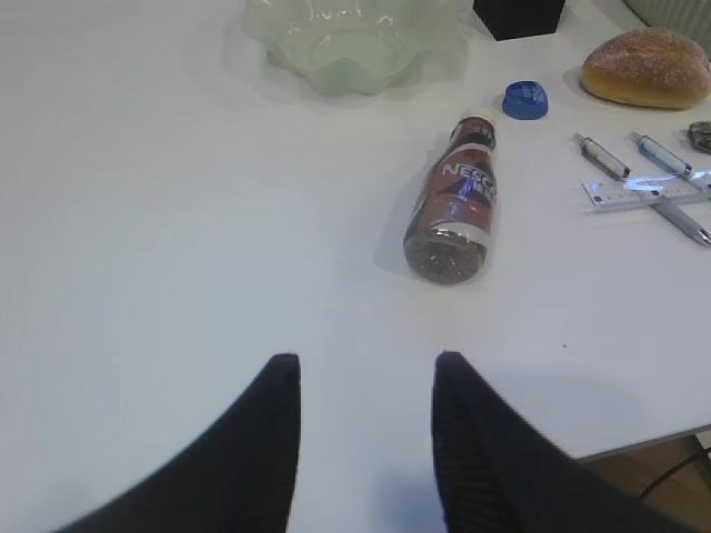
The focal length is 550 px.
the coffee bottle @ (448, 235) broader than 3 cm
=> yes
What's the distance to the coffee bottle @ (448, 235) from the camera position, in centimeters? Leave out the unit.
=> 36.2
